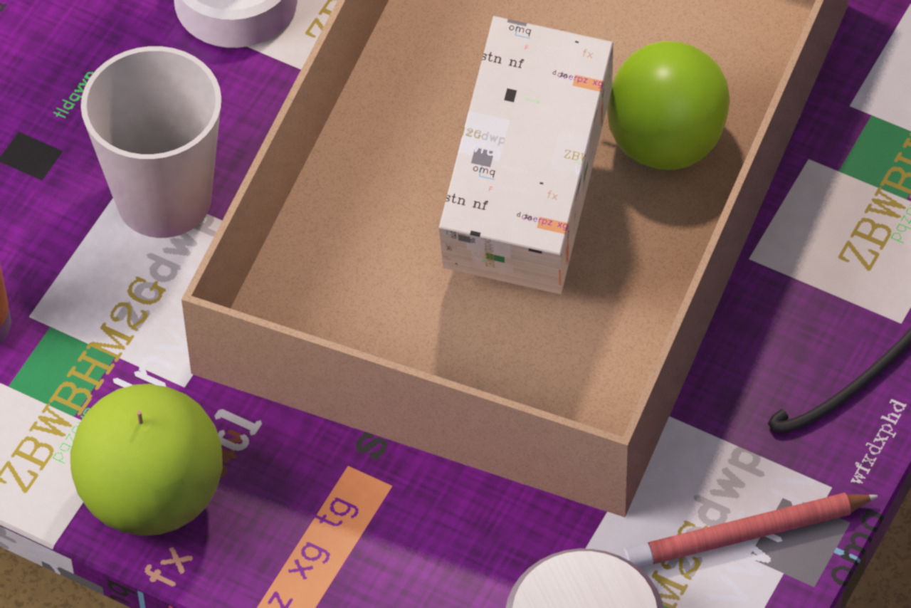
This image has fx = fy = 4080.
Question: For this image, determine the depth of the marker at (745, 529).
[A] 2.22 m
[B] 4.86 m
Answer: A

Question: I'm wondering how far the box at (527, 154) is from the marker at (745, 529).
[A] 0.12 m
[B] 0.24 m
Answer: B

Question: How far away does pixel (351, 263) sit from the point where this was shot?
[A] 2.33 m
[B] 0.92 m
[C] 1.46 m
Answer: A

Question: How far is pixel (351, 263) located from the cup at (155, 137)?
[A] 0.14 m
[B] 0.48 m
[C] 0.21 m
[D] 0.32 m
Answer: A

